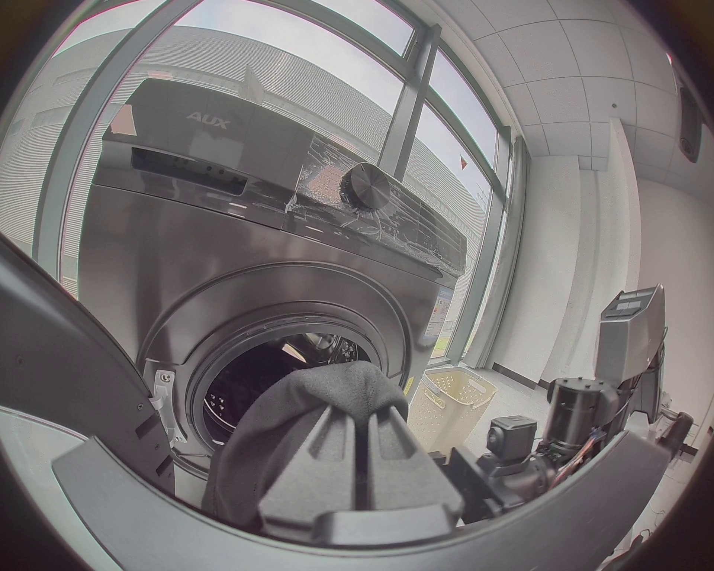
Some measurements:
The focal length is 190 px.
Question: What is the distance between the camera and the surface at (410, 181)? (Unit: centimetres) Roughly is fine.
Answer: Depth: 104 cm.

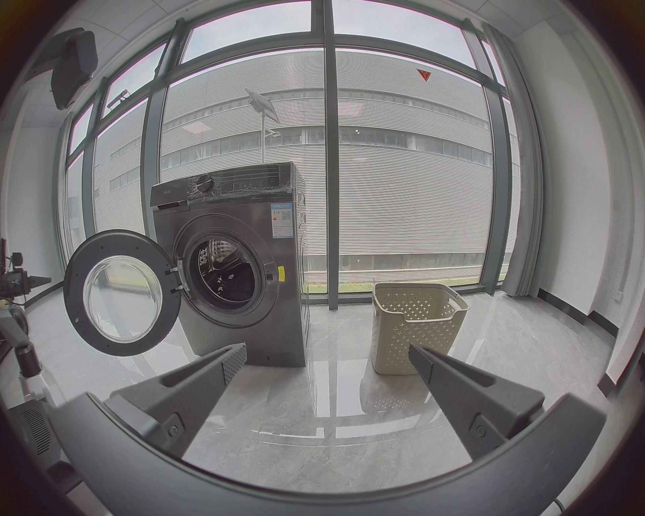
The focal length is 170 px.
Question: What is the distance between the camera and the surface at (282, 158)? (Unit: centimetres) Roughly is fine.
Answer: Depth: 105 cm.

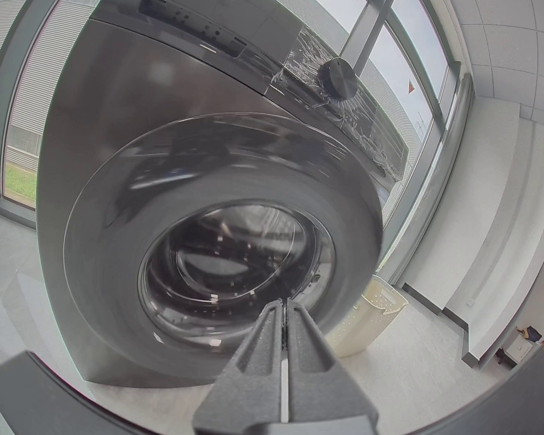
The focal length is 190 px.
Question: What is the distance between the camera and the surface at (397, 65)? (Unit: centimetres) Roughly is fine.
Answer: Depth: 98 cm.

